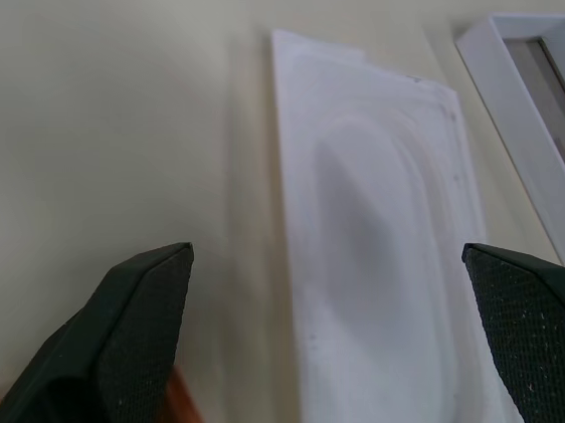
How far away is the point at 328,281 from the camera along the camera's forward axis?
5.29 inches

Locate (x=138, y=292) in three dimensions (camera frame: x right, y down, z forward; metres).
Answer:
(-0.025, 0.014, 0.069)

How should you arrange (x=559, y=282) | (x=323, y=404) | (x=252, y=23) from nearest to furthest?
(x=559, y=282) < (x=323, y=404) < (x=252, y=23)

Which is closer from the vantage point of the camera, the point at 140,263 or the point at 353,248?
the point at 140,263

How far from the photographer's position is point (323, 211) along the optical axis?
0.145 m

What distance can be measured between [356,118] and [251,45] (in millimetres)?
52

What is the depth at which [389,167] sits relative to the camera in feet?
0.552

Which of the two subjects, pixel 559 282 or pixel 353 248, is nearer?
pixel 559 282

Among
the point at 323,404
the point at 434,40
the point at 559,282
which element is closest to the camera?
the point at 559,282

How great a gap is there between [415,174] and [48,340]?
0.498ft

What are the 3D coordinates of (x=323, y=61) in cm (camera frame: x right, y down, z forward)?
(1.8, -6.4, 17.1)

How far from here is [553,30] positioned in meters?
0.265

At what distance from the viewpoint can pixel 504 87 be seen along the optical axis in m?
0.213

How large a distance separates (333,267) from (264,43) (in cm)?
9.3

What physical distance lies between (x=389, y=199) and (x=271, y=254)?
60 millimetres

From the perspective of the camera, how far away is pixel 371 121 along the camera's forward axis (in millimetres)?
173

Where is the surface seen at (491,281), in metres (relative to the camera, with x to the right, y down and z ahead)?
(0.048, 0.016, 0.089)

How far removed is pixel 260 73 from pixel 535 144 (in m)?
0.150

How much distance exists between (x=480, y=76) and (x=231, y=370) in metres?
0.207

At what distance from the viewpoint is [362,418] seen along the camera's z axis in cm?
12.3

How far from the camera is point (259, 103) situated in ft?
0.491

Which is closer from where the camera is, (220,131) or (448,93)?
(220,131)

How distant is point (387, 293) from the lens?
145 mm
